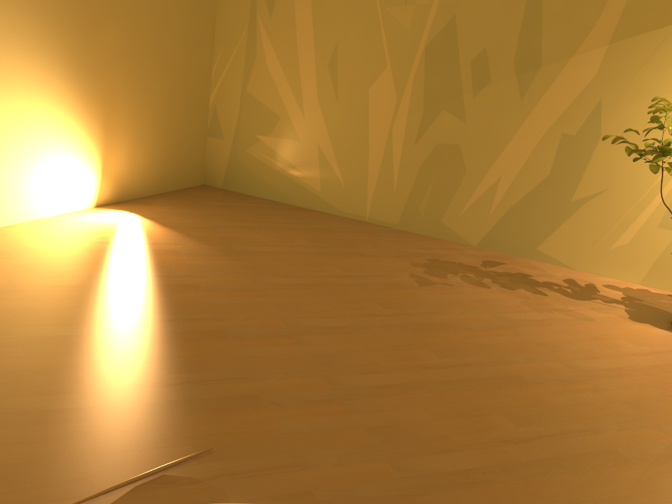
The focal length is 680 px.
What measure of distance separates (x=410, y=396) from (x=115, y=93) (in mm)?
2108

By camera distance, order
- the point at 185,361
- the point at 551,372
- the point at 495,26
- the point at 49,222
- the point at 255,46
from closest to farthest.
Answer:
the point at 185,361, the point at 551,372, the point at 49,222, the point at 495,26, the point at 255,46

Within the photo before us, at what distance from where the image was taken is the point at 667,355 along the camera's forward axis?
231 cm

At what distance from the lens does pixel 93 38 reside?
2.92 m

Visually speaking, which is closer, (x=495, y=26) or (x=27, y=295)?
(x=27, y=295)

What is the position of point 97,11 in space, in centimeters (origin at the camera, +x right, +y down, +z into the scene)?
(-101, -102, 290)

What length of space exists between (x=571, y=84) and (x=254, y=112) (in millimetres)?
1651

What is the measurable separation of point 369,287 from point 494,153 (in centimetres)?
112

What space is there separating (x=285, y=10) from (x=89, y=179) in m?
1.34

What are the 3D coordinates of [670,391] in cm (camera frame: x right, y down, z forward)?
(101, 42, 203)

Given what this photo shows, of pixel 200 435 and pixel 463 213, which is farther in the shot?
pixel 463 213

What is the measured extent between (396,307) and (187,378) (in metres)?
0.92

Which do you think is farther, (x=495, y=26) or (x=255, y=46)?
(x=255, y=46)

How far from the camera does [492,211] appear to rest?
3.33 metres

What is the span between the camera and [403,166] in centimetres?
347

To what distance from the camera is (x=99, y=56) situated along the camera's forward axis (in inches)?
117

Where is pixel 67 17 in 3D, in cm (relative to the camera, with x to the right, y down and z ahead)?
(-108, -95, 276)

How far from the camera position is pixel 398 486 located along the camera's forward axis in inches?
55.1

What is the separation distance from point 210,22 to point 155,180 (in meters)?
0.91

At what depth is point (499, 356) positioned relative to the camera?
6.95 feet

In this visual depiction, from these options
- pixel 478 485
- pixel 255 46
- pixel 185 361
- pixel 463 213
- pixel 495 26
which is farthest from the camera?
pixel 255 46

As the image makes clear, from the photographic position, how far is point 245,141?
3.79 m

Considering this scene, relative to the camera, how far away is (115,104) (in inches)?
123
